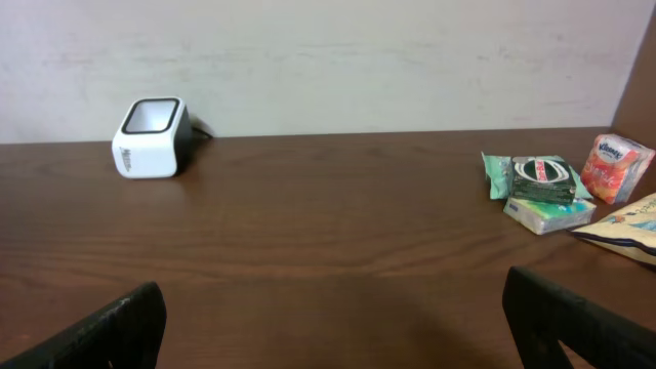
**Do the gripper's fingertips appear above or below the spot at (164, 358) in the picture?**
above

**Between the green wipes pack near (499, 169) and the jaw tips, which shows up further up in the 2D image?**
the green wipes pack near (499, 169)

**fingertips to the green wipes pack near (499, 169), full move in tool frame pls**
9.0 inches to the right, then 3.7 inches down, then 13.2 inches forward

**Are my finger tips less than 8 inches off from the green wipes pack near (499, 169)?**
no

